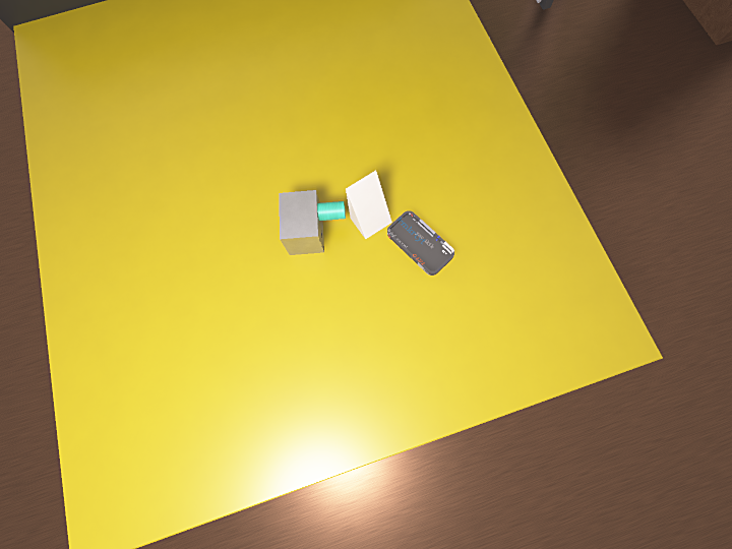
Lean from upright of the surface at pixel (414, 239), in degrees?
90
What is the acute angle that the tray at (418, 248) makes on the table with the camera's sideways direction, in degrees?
46
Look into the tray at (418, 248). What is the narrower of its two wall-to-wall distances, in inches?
2.3
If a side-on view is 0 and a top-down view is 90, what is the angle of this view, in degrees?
73
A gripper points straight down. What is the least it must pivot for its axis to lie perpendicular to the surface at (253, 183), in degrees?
0
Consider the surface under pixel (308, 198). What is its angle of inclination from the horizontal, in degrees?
0
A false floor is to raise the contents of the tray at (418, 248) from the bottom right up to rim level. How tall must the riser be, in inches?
0.3
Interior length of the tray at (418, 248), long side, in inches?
4.7
